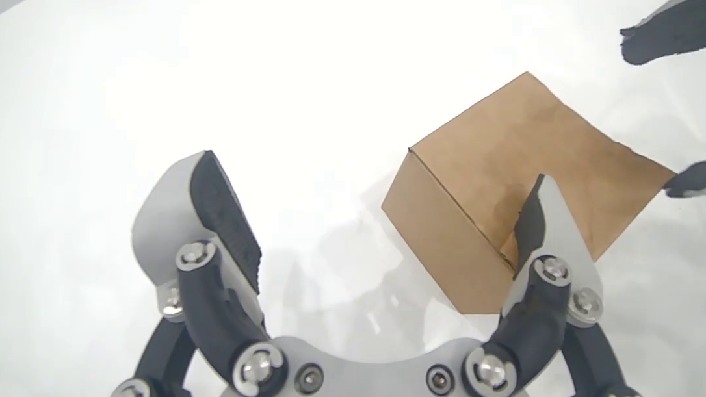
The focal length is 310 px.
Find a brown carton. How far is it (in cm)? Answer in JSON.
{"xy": [459, 190], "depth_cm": 12.2}
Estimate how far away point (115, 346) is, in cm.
14.6
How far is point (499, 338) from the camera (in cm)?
6.5
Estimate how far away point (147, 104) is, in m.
0.20
